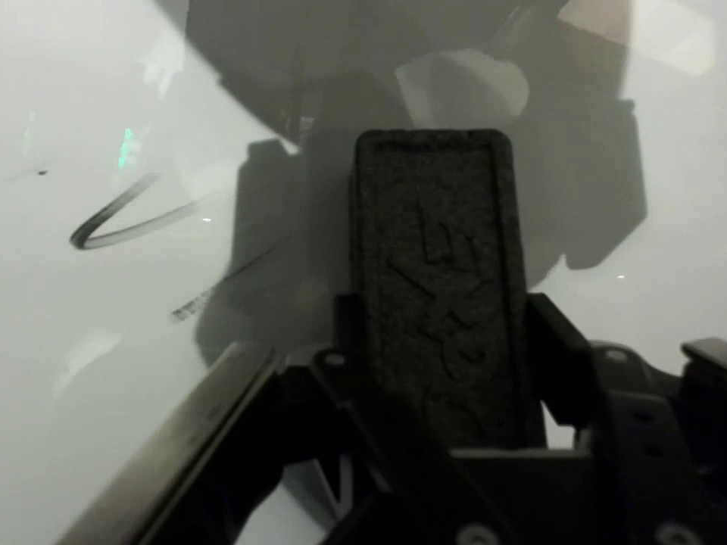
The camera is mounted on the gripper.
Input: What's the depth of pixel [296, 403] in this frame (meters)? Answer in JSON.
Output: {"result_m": 0.116}
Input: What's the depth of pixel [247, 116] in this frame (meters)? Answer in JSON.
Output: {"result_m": 0.179}
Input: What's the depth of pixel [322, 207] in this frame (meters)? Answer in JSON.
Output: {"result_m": 0.179}
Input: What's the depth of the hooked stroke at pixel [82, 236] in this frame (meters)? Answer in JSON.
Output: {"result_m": 0.173}
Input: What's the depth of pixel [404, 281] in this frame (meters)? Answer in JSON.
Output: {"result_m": 0.153}
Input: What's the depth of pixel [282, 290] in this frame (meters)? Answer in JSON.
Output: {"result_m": 0.177}
